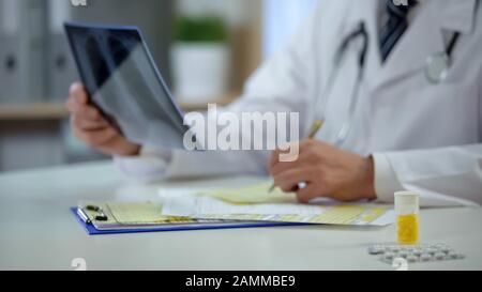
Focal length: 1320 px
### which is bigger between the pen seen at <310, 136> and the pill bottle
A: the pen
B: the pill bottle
A

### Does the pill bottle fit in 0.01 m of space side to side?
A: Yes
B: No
B

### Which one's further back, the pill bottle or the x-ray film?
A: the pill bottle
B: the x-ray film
B

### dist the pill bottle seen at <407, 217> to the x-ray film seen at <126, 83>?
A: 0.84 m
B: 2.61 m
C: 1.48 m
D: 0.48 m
D

